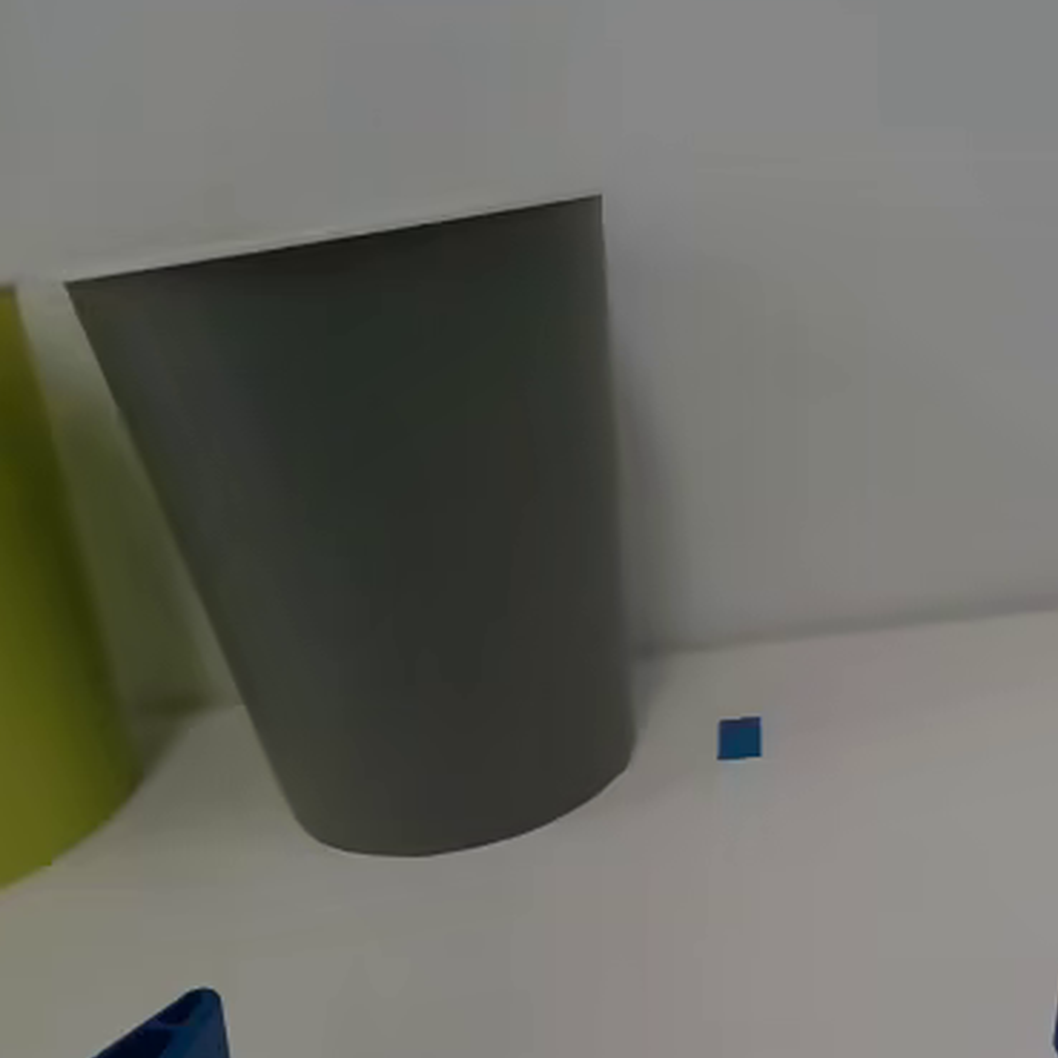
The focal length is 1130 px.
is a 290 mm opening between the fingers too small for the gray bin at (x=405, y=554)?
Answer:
No
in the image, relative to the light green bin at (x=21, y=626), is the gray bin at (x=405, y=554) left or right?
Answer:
Right
